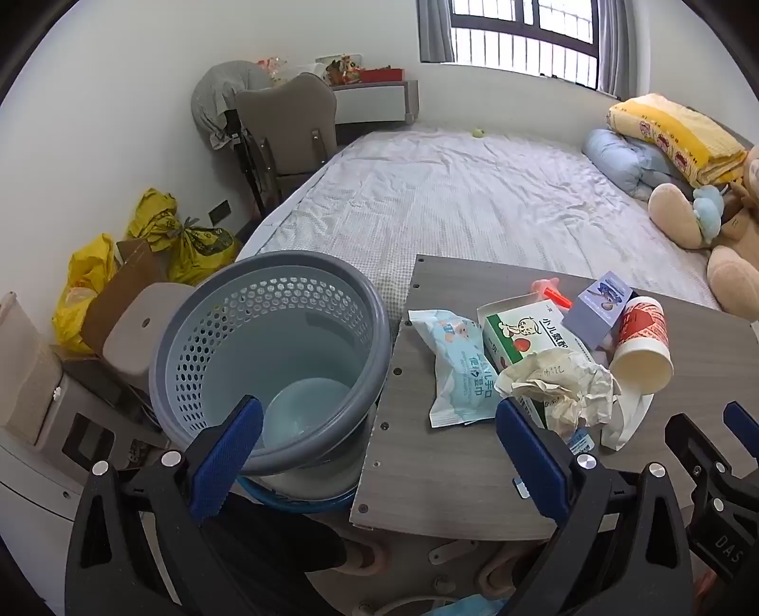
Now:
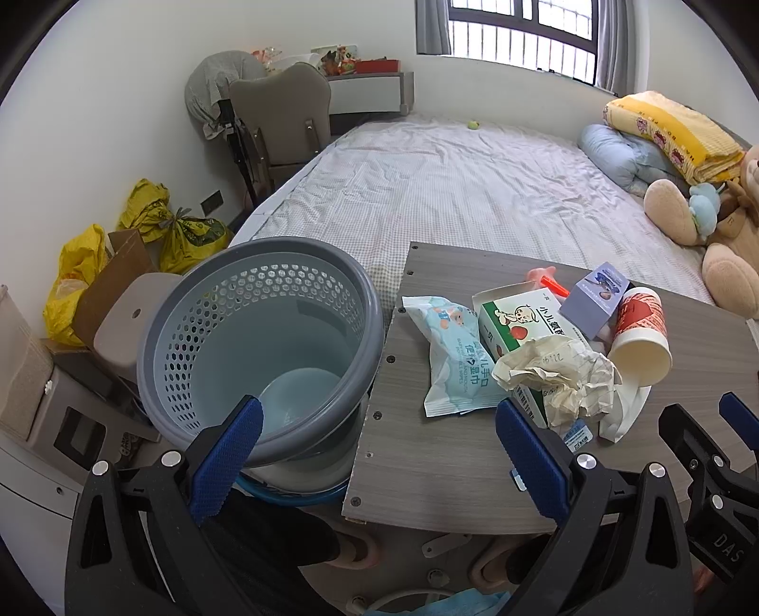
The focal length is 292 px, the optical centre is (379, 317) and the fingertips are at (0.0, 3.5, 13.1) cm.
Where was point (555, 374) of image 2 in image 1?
[556, 386]
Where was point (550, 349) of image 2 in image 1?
[551, 362]
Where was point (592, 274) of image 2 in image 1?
[595, 284]
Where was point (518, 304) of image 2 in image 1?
[521, 316]
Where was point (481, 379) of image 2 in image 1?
[485, 390]
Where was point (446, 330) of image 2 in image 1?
[451, 344]
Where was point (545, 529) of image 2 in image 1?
[548, 535]
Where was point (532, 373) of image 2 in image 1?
[533, 385]
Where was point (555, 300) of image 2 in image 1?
[558, 312]
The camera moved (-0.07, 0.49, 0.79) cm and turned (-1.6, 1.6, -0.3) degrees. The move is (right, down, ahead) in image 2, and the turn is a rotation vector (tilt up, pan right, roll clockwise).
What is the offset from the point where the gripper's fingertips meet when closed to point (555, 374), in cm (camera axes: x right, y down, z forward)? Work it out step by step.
Match in image 1: (556, 386)
Lens distortion: too large to triangulate
Depth ~ 15.7 cm
Right of the camera ~ 11.1 cm
Down from the camera ~ 3.6 cm
From the fingertips = (right, down, depth) - fingertips = (11.1, 3.6, 15.7) - (0.0, 3.5, 13.1) = (11.1, 0.1, 2.6) cm
Between the fingers? no
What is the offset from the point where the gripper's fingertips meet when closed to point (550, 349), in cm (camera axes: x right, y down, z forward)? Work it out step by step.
Match in image 1: (551, 362)
Lens distortion: too large to triangulate
Depth ~ 17.0 cm
Right of the camera ~ 11.4 cm
Down from the camera ~ 2.2 cm
From the fingertips = (right, down, depth) - fingertips = (11.4, 2.2, 17.0) - (0.0, 3.5, 13.1) = (11.4, -1.3, 3.9) cm
Between the fingers? no
